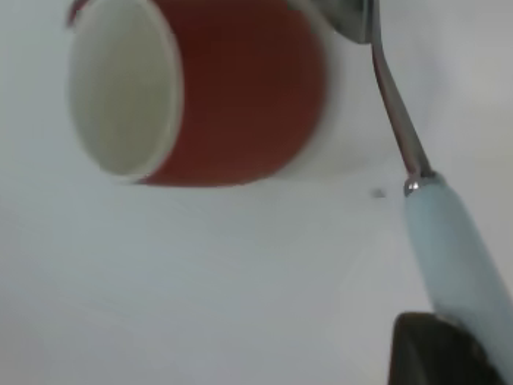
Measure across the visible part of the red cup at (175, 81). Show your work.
Actual size ≈ 11.1 cm
Edges: (69, 81), (326, 81)
Size in pixels = 326 - 69 = 257 px
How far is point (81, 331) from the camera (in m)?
0.55
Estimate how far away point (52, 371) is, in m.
0.58
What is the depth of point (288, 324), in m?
0.42
